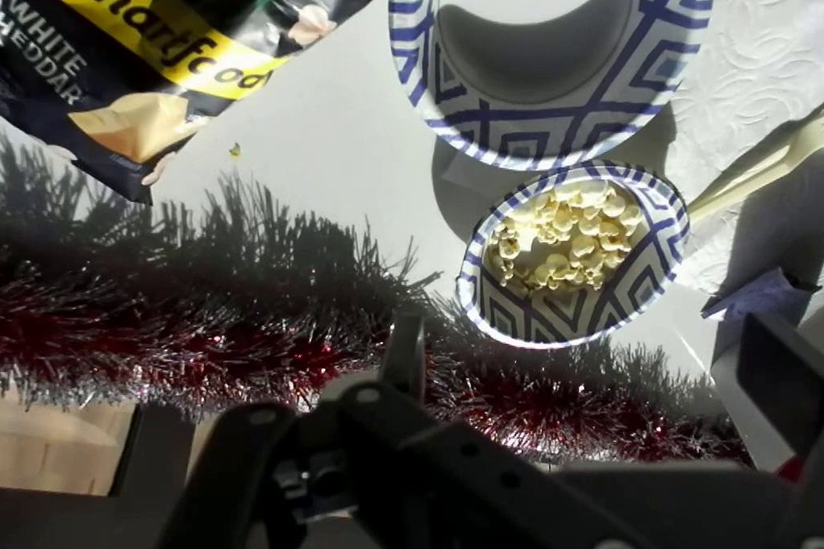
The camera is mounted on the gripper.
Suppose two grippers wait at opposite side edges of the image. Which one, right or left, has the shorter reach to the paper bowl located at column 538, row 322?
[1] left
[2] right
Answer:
2
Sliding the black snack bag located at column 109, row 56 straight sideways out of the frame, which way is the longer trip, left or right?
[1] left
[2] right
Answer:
2
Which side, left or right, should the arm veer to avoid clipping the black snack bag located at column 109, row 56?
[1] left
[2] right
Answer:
2
